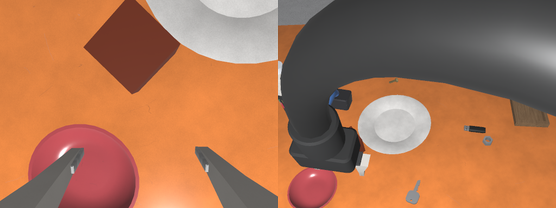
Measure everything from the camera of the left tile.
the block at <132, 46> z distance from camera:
14.1 cm
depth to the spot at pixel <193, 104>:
18.6 cm
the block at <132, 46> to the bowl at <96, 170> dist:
11.9 cm
